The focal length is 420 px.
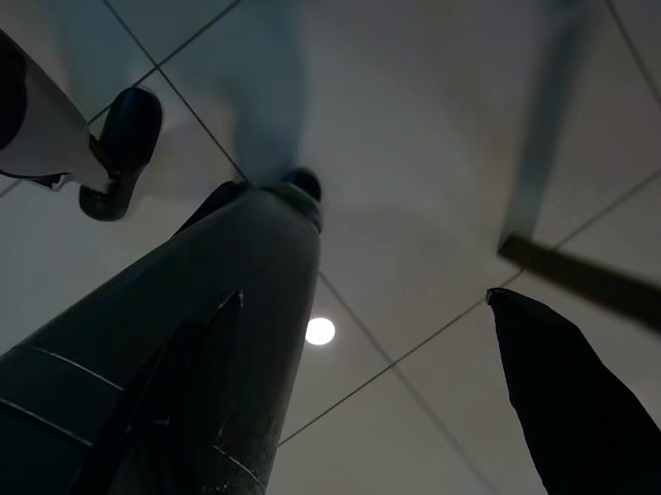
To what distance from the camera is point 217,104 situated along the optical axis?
0.553 m

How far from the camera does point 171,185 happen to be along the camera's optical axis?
1.930 ft

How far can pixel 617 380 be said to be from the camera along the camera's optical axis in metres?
0.077

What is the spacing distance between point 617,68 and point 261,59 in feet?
1.568

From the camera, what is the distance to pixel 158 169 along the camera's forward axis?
58.2cm

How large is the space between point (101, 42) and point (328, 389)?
599 mm

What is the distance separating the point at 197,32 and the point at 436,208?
0.392m

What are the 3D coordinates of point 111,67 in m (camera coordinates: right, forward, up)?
(-0.287, 0.542, 0.230)

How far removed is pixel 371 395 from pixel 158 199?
45.2 centimetres

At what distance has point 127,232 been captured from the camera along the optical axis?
23.86 inches

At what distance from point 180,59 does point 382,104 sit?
270 mm

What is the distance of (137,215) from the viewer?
23.69 inches

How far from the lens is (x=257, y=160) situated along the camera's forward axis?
0.577 meters

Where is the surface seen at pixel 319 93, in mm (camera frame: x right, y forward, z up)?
(-15, 543, 196)

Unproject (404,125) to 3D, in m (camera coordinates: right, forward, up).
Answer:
(0.099, 0.559, 0.158)

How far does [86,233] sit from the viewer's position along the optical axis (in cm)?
60.1

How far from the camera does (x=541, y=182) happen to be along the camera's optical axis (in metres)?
0.592

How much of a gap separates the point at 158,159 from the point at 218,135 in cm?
9.2
